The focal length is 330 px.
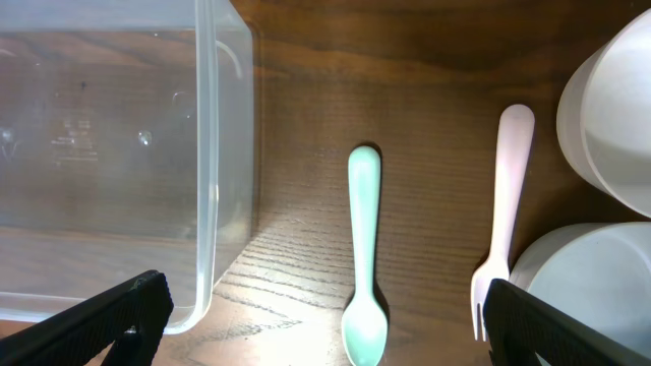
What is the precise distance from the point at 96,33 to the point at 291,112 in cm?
16.2

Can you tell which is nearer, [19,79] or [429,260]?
[429,260]

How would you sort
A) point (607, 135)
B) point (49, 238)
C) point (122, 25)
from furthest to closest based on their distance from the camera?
point (49, 238)
point (122, 25)
point (607, 135)

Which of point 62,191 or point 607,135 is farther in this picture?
point 62,191

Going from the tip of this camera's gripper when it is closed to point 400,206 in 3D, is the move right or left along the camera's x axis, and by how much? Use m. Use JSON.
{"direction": "right", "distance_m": 0.056}

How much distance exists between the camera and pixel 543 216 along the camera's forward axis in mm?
225

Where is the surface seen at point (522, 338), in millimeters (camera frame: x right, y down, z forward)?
(48, 37, 78)

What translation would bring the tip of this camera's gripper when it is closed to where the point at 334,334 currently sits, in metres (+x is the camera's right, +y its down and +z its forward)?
(0.009, 0.082, 0.156)

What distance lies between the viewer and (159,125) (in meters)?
0.249

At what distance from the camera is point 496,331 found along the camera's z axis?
89 millimetres

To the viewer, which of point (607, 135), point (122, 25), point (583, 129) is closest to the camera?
point (583, 129)

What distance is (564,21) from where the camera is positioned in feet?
0.694

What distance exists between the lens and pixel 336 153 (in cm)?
23.7

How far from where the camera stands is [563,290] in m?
0.227

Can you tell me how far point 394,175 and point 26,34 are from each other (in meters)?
0.300

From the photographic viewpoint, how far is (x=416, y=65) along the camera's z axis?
22.5cm

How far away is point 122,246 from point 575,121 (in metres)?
0.324

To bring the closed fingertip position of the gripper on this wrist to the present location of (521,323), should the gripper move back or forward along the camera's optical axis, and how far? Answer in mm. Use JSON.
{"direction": "back", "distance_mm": 17}

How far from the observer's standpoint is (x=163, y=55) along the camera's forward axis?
0.243 meters

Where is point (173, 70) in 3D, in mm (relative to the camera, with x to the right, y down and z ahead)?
(-110, -82, 243)

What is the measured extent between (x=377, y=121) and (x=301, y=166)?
2.47 inches

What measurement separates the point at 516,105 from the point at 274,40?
0.171 meters

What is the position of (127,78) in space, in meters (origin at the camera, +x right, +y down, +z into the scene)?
(-0.147, -0.078, 0.248)

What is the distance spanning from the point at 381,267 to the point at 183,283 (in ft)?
0.510

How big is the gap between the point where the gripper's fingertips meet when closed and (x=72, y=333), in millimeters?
58

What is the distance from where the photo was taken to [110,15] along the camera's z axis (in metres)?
0.244

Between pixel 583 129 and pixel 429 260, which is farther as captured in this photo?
pixel 429 260
